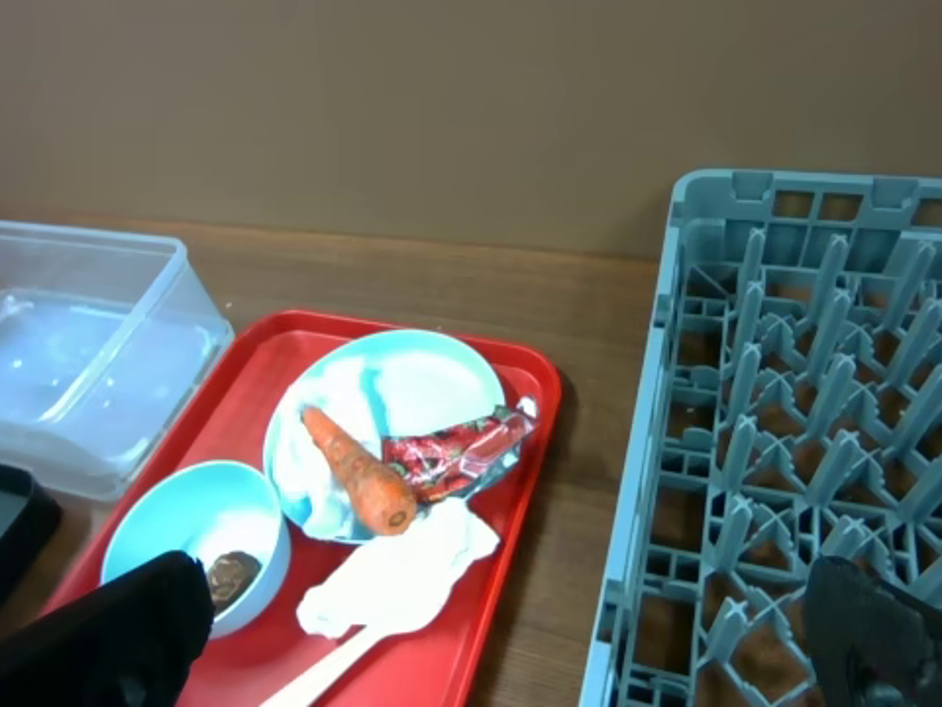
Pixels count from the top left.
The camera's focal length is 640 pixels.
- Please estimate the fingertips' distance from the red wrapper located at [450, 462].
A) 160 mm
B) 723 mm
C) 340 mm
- C
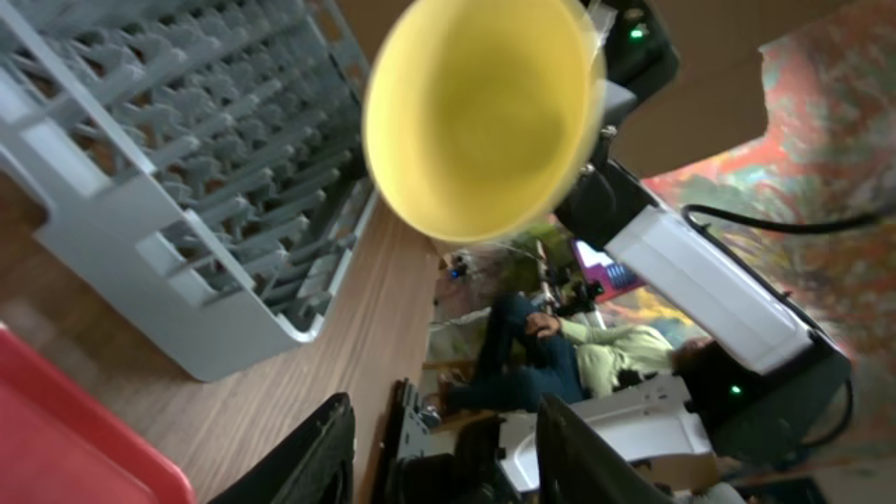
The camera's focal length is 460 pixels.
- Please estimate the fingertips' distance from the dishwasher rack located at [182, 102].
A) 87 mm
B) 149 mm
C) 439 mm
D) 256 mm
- C
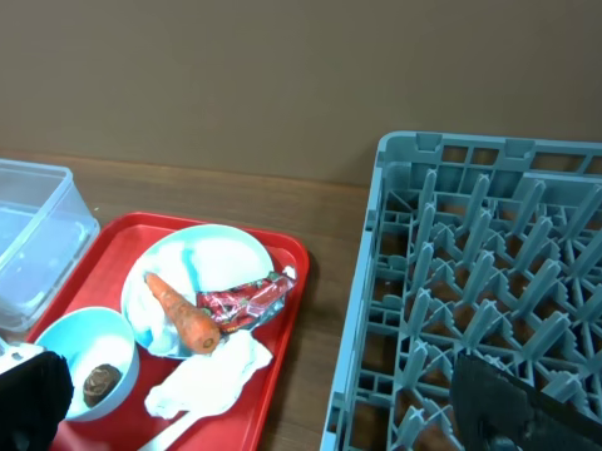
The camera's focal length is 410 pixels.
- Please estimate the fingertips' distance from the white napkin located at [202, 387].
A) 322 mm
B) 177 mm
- A
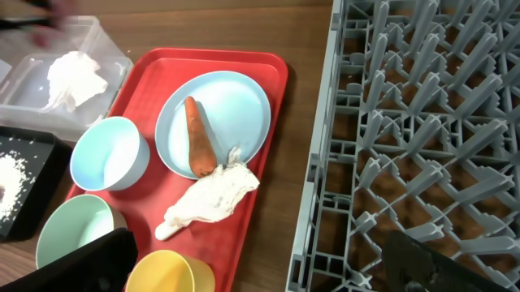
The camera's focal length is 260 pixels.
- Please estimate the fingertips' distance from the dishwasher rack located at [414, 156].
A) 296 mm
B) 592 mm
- A
